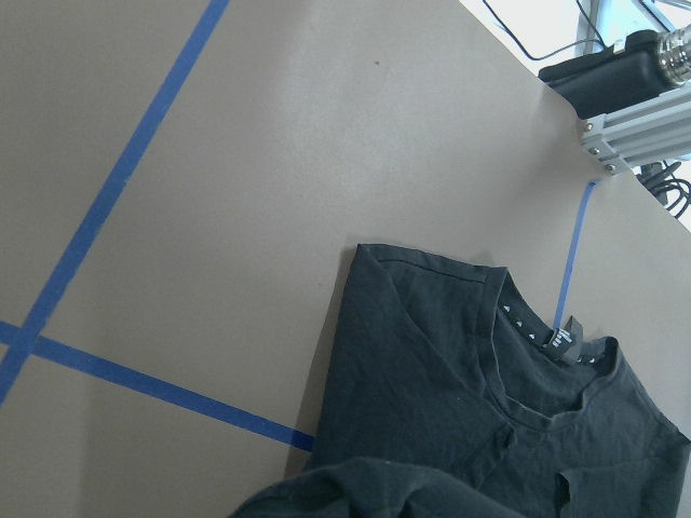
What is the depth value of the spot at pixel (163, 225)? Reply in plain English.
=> About 29.9 cm from the camera.
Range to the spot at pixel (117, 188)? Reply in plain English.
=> Around 28.7 cm.
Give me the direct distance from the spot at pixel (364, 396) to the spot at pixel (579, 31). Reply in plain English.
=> I'd say 66.8 cm.
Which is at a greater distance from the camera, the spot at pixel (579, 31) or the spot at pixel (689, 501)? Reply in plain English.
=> The spot at pixel (579, 31) is more distant.
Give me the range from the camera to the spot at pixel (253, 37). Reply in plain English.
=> Somewhere near 34.3 cm.
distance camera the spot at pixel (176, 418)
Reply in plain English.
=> That's 29.1 cm.
